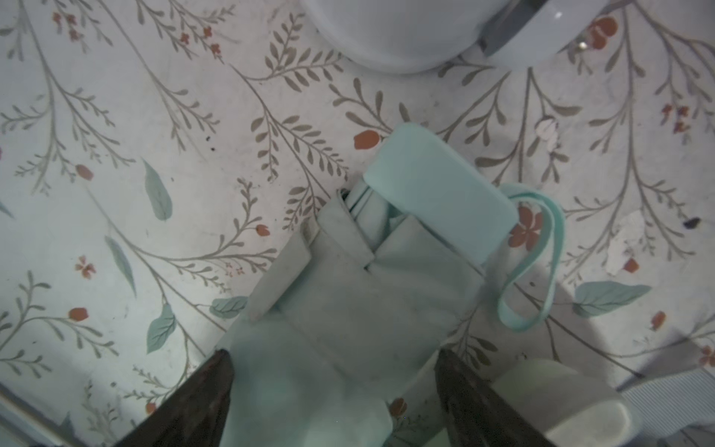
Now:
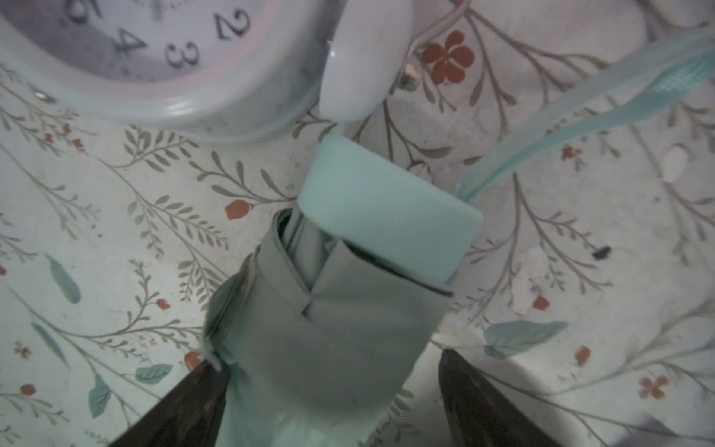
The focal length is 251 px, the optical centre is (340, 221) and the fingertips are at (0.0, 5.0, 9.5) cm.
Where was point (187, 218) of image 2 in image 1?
[312, 142]
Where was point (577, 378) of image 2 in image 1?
[649, 342]
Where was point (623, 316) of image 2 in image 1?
[700, 286]
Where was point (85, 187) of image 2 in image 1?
[210, 95]
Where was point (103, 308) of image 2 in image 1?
[194, 228]
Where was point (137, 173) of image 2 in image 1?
[272, 88]
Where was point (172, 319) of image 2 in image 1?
[268, 247]
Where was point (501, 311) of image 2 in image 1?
[594, 270]
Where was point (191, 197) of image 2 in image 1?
[321, 121]
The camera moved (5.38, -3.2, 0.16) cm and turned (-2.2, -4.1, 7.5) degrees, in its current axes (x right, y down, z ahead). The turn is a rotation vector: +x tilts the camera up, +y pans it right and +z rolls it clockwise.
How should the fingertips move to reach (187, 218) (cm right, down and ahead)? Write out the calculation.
In image 1: (312, 142)
Lens distortion: small
Corrected for the turn = (312, 142) rotated by (2.2, 4.1, -7.5) degrees = (319, 135)
Parallax in x = 319 - 187 = 132 px
Pixels from centre = 319 - 340 = -21 px
Depth = (focal length · move right - pixels from centre · move ahead) / parallax = (251 · 5.38 - (-21) · 0.16) / 132 = (1350.38 - (-3.36)) / 132 = 1353.74 / 132 = 10.3 cm
Right of the camera = (x - centre x) · depth / focal length = (187 - 340) · 10.3 / 251 = -6.3 cm
Down from the camera = (y - centre y) · depth / focal length = (218 - 221) · 10.3 / 251 = -0.1 cm
From the fingertips = (right, down, depth) - fingertips = (-6.3, -0.1, 10.3) - (0.0, 5.0, 9.5) = (-6.3, -5.1, 0.8) cm
Would the fingertips close on that exact spot? no
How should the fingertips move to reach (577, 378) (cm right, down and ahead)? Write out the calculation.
In image 1: (649, 342)
Lens distortion: small
Corrected for the turn = (649, 342) rotated by (2.2, 4.1, -7.5) degrees = (707, 296)
Parallax in x = 707 - 577 = 130 px
Pixels from centre = 707 - 340 = 367 px
Depth = (focal length · move right - pixels from centre · move ahead) / parallax = (251 · 5.38 - 367 · 0.16) / 130 = (1350.38 - 58.72) / 130 = 1291.66 / 130 = 9.9 cm
Right of the camera ≈ 9.5 cm
Down from the camera ≈ 5.8 cm
From the fingertips = (right, down, depth) - fingertips = (9.5, 5.8, 9.9) - (0.0, 5.0, 9.5) = (9.5, 0.8, 0.4) cm
Would the fingertips close on that exact spot? no
